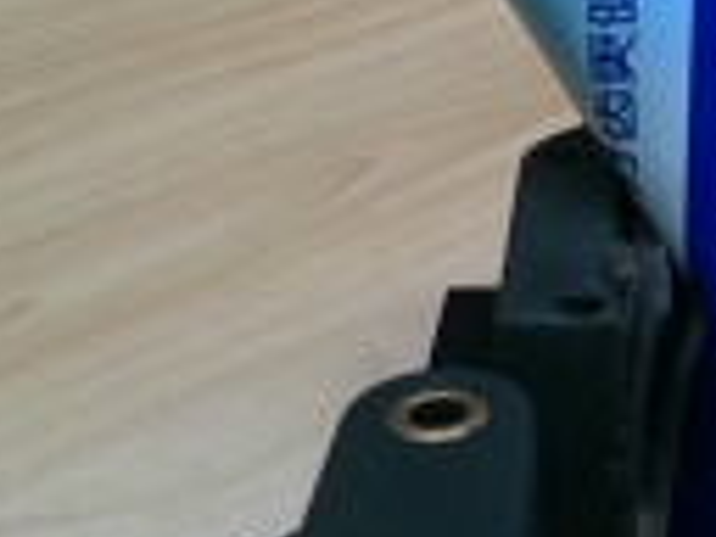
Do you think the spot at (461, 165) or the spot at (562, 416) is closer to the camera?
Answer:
spot at (562, 416)
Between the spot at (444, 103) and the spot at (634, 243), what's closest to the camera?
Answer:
spot at (634, 243)
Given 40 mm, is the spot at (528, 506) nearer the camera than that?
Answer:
No
